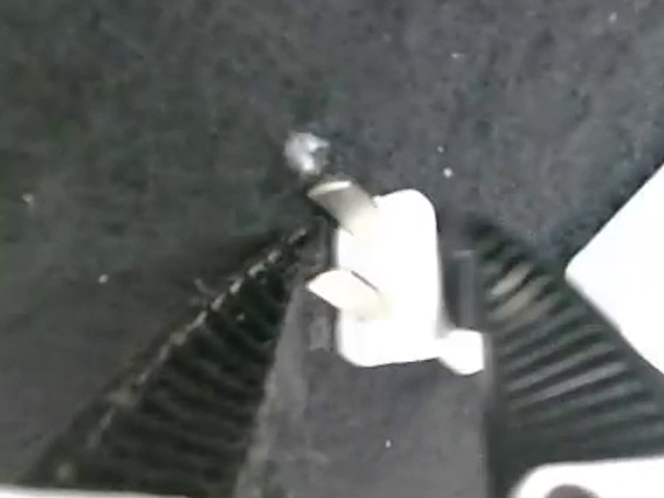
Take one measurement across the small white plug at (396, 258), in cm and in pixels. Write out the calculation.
Actual size ~ 2.5 cm
Edges: (395, 363), (398, 193)
Size in pixels = sqrt((398 - 395)**2 + (363 - 193)**2) = 170 px
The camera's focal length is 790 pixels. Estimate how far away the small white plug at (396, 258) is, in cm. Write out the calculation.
Depth = focal length * actual size / size in pixels = 790 * 2.5 / 170 = 11.6 cm
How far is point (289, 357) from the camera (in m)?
0.105
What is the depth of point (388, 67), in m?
0.111
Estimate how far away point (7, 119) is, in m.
0.091
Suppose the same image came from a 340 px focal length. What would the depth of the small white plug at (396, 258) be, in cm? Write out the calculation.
Depth = focal length * actual size / size in pixels = 340 * 2.5 / 170 = 5.0 cm
